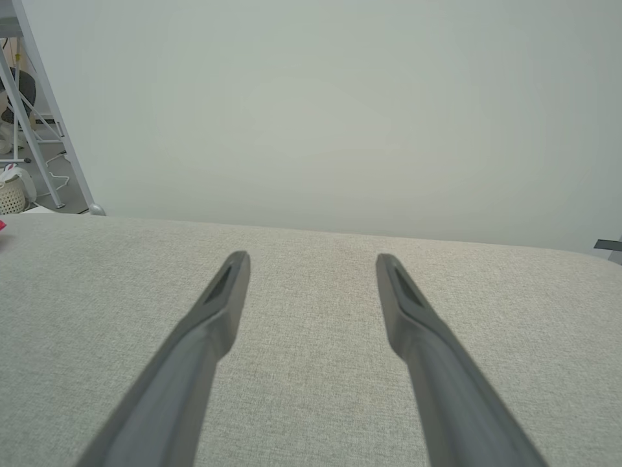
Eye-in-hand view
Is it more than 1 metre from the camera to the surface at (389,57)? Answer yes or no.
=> No.
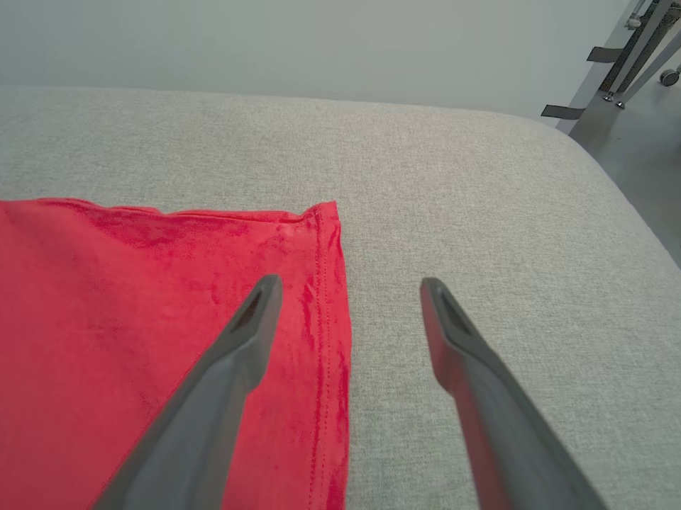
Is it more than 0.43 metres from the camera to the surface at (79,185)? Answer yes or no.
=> No.
